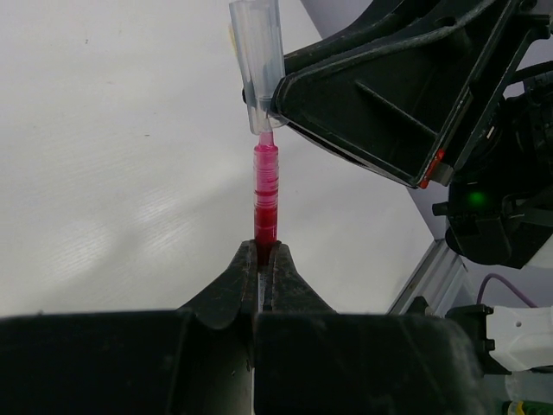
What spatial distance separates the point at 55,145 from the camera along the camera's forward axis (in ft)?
1.027

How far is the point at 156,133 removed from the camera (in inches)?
15.05

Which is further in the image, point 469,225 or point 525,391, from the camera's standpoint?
point 525,391

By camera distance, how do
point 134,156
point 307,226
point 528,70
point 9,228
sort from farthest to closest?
point 307,226 → point 134,156 → point 9,228 → point 528,70

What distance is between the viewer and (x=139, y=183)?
352 mm

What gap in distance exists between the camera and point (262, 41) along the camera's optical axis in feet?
0.353

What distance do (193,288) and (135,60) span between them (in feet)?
0.891

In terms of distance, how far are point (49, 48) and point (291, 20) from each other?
427mm

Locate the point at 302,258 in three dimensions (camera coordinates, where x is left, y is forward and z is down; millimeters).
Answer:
(-32, 460, 63)

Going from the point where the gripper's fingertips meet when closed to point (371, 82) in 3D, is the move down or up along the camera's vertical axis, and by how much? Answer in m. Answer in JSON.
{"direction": "up", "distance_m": 0.068}

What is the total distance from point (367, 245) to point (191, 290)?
316mm

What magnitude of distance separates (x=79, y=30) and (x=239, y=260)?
38.2cm

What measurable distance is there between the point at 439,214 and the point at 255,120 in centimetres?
19.4

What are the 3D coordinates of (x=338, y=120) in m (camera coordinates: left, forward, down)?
(-0.023, 0.131, -0.036)

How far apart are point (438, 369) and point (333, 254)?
0.476m

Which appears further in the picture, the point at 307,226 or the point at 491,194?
the point at 307,226

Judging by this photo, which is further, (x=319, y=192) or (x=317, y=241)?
(x=319, y=192)

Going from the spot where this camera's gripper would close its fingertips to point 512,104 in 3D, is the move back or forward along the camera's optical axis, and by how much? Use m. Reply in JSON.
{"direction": "forward", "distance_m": 0.050}

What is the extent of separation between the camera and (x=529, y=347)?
1.249 ft

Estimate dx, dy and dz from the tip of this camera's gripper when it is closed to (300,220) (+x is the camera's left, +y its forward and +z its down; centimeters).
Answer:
(-3.6, 33.1, -0.5)

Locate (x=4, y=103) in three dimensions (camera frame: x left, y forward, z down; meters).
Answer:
(0.245, 0.298, -0.097)

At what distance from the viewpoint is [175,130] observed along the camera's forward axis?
0.399 m

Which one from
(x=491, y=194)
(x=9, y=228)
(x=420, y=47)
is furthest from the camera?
(x=9, y=228)

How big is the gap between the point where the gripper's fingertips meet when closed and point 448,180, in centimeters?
9.3

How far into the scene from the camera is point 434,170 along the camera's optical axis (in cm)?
16.2

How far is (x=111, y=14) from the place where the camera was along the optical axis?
0.393 metres

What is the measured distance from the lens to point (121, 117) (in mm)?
362
